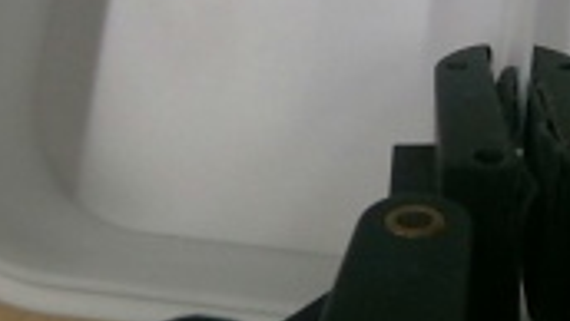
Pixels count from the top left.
For this image, determine the depth of point (415, 233). (in mm) No need to be exact.
Answer: 71 mm
Range to point (419, 316) in mm? No need to be exact.
Answer: 61 mm
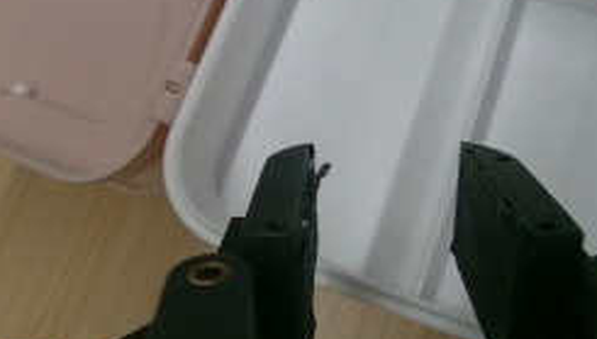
For this image, determine the depth of point (527, 108). (in mm) No need to be exact.
Answer: 191 mm
Range to point (266, 3) in mm? No need to be exact.
Answer: 195 mm
